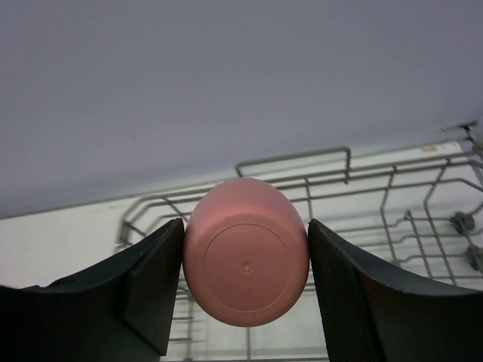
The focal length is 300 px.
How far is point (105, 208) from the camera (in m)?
0.658
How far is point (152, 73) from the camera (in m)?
0.411
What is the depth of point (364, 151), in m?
0.564
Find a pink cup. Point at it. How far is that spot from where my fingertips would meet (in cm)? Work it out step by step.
Where the fingertips would meet: pixel (244, 221), depth ~ 14.9 cm
Pink cup: pixel (245, 265), depth ~ 12.2 cm
Forward = object depth - fingertip depth = 12.2 - 14.9 = -2.7 cm
Right of the fingertips ~ 0.1 cm
Down from the fingertips ~ 1.5 cm
Total distance = sqrt(forward**2 + right**2 + down**2) = sqrt((-2.7)**2 + 0.1**2 + 1.5**2) = 3.1 cm
